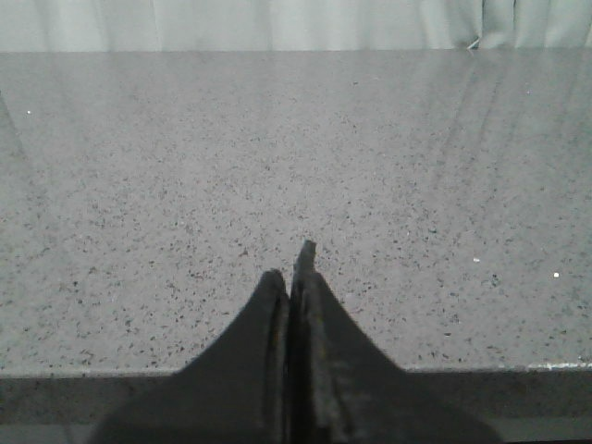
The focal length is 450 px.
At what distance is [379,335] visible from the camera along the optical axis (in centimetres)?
22.8

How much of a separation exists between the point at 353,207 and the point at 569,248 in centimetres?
13.9

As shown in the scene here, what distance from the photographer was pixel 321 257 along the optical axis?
0.926 ft

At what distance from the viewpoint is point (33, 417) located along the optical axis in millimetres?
220

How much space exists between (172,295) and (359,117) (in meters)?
0.305

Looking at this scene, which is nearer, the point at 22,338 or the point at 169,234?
the point at 22,338

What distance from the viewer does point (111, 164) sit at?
0.396 meters

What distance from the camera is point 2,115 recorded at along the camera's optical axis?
19.83 inches

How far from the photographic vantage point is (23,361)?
0.216m

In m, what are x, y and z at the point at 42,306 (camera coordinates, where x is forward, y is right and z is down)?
(0.248, -0.138, 0.057)

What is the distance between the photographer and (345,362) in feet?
0.249

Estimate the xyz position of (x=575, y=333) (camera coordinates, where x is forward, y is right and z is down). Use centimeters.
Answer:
(22.8, 13.9, 6.6)

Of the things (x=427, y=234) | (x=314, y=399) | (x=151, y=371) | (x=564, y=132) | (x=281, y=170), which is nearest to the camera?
(x=314, y=399)

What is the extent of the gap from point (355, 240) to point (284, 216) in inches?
2.18

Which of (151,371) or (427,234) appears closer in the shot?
(151,371)

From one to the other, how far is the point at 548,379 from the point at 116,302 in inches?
8.68

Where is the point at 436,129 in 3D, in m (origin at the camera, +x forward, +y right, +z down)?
(0.455, 0.139, -0.071)

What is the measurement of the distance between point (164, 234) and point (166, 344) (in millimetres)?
97

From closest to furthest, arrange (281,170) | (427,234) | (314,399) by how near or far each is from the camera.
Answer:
1. (314,399)
2. (427,234)
3. (281,170)

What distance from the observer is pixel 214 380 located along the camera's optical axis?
68 millimetres

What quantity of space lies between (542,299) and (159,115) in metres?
0.406

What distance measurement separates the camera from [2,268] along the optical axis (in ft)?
0.904
